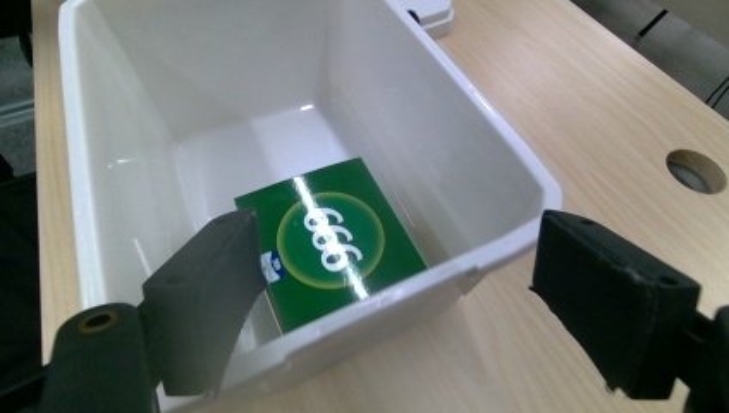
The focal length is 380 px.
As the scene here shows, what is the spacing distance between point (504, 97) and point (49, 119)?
0.42 meters

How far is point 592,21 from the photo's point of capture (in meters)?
0.44

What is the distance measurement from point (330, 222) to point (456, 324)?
120 mm

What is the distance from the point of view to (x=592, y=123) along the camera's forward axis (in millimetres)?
355

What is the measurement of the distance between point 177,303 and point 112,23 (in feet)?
0.79

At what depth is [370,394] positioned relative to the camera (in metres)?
0.23

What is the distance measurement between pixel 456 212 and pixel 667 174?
0.24 m

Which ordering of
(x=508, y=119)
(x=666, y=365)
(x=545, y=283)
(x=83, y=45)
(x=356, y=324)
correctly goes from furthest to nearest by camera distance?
(x=508, y=119)
(x=83, y=45)
(x=356, y=324)
(x=545, y=283)
(x=666, y=365)

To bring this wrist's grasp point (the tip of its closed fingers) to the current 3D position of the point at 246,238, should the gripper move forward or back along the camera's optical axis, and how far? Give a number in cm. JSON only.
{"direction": "back", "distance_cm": 2.4}

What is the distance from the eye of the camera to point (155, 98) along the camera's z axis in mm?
277

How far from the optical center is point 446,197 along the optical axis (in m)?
0.23

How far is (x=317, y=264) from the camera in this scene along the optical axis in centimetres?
18.1

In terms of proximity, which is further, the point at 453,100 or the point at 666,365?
the point at 453,100

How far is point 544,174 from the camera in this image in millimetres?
159

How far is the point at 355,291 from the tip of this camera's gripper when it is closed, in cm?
7.2

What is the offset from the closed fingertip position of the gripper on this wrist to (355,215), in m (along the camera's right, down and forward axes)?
(-0.013, -0.001, 0.085)

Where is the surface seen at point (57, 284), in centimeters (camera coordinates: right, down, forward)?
(-20.8, 5.4, 25.2)

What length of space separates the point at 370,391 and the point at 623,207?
25.0 cm

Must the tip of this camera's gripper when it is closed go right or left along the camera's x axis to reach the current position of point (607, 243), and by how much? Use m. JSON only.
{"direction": "right", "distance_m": 0.043}

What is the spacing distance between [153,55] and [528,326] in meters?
0.31

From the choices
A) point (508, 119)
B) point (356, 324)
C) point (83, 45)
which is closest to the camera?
point (356, 324)

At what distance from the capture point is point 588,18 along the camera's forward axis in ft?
1.47

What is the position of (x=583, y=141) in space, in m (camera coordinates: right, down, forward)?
(0.202, -0.059, 0.342)

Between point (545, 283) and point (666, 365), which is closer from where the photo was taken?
point (666, 365)

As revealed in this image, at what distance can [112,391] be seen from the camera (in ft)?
0.16

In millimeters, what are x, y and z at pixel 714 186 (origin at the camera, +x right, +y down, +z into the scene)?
(307, -17, 325)

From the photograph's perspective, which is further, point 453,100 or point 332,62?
point 332,62
